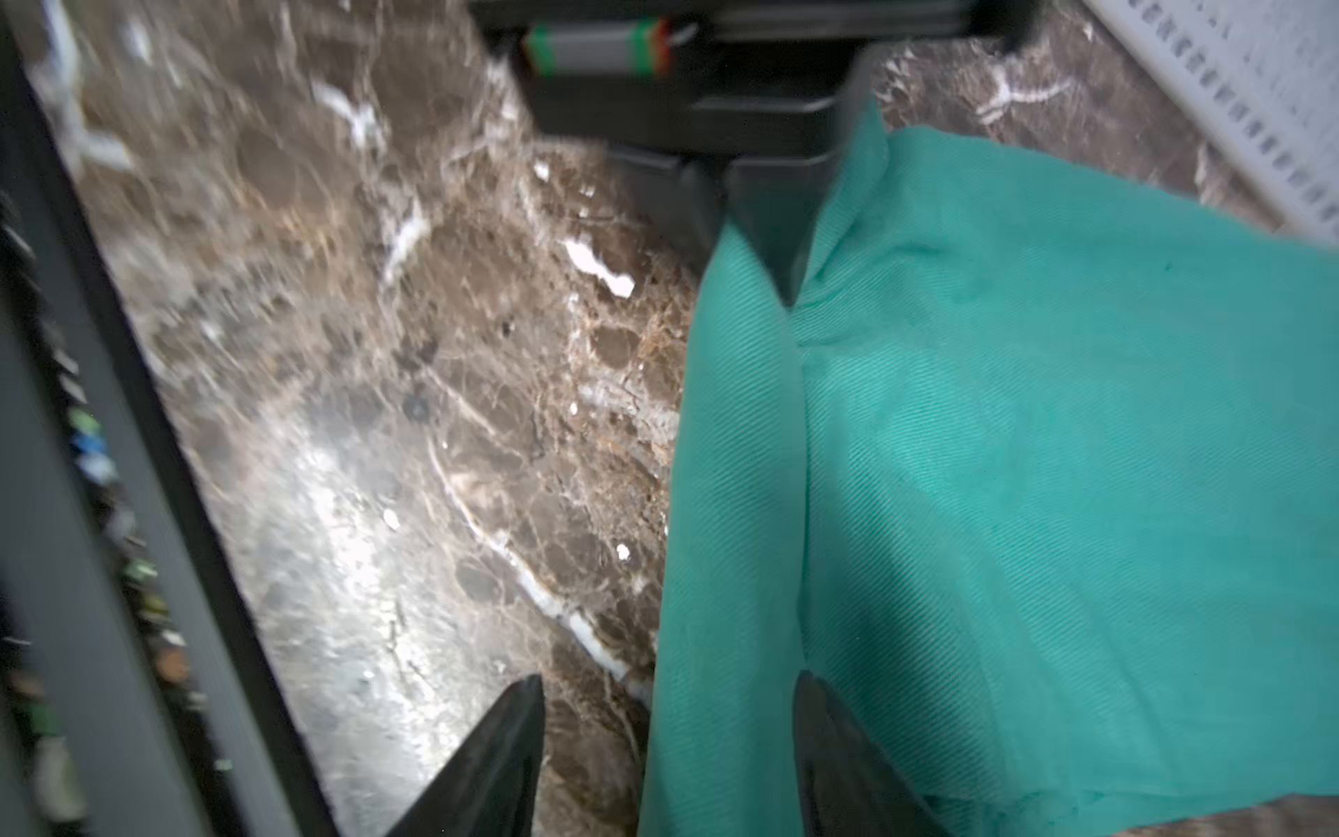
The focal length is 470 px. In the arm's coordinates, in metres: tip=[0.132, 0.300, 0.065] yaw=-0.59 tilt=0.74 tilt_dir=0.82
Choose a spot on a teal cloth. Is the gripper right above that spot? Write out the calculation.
Teal cloth: at (1006, 489)
Where the gripper would land: (639, 647)
Offset right in the picture ≈ 0.126 m
Offset up in the picture ≈ 0.047 m
Picture right, in the arm's axes = (cos(yaw), sin(yaw)) = (cos(-0.59), sin(-0.59)) = (0.831, -0.556)
Picture up, in the arm's axes = (-sin(yaw), cos(yaw)) = (0.556, 0.831)
Move = offset right × picture right + offset up × picture up = 0.126 × (0.831, -0.556) + 0.047 × (0.556, 0.831) = (0.131, -0.031) m
New position = tip + move = (0.132, 0.300) + (0.131, -0.031) = (0.263, 0.269) m
Distance to move = √(0.131² + (-0.031)²) = 0.135 m
Lined up (within 0.02 m)? 0.135 ≥ 0.02, so no
